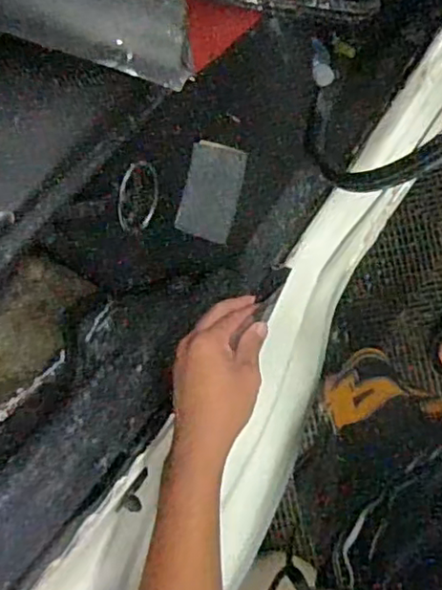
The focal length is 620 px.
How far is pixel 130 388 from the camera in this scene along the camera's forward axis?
24.69 inches

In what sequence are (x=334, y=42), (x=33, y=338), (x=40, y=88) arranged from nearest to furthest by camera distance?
(x=40, y=88)
(x=33, y=338)
(x=334, y=42)

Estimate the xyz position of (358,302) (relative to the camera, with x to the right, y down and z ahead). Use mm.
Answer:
(281, 11, 1266)

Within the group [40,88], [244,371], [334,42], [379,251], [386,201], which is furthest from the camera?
[379,251]

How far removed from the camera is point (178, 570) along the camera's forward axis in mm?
461

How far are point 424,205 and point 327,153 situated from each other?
1.449 feet

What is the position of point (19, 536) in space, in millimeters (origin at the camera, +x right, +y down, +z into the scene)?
(-150, 177, 503)

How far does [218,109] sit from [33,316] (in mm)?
331

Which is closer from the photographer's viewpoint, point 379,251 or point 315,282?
point 315,282

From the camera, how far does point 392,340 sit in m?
1.28

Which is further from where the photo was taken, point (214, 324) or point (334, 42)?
point (334, 42)

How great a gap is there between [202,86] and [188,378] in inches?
15.57

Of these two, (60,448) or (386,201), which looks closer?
(60,448)

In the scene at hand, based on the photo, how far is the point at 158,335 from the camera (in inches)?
27.22

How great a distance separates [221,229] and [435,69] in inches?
17.32

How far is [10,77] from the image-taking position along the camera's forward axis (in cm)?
57.1

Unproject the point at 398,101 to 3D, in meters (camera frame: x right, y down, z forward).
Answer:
(0.277, -0.301, 0.922)

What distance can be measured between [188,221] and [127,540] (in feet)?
1.19

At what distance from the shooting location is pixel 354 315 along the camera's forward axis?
49.75 inches

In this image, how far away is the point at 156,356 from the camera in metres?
0.67

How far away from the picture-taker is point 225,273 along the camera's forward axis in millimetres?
780

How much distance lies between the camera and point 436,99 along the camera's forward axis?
90.6cm

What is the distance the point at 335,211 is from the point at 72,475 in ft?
1.83
